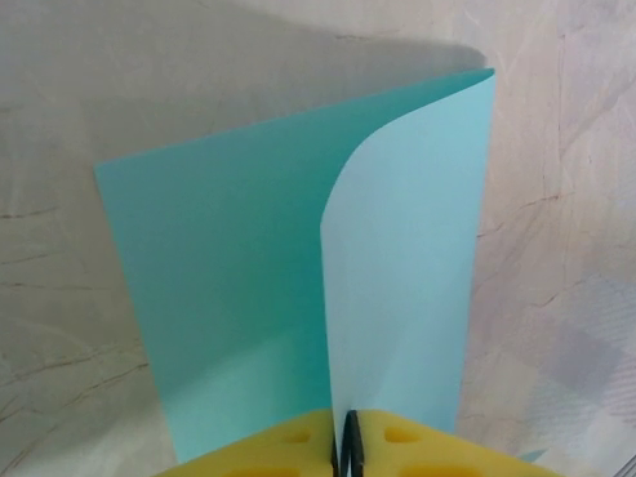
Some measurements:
Is the separation between pixel (498, 130) and the camera under 0.1 meters? nope
how far between pixel (536, 32) and pixel (626, 9)
Answer in a sentence. The distance is about 0.055 meters.
Please identify which of pixel (514, 436) and pixel (355, 110) is nearest the camera. Tell me briefly. pixel (355, 110)
Depth estimate for pixel (239, 237), please. Answer in a sentence. The depth is 0.095 meters.
